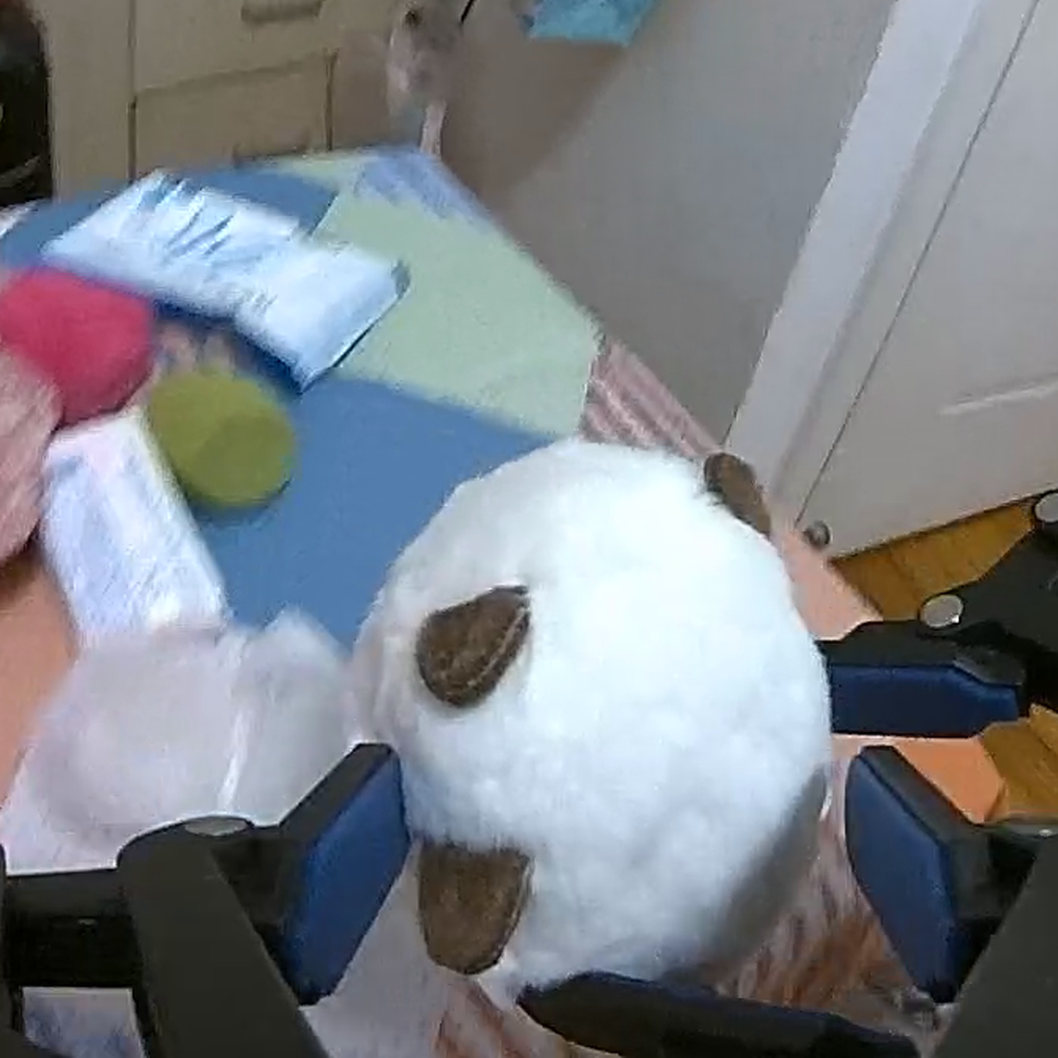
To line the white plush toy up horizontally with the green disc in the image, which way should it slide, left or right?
left

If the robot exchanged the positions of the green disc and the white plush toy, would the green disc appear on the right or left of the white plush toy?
right

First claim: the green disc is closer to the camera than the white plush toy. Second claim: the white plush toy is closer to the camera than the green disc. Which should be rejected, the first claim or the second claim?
the first claim

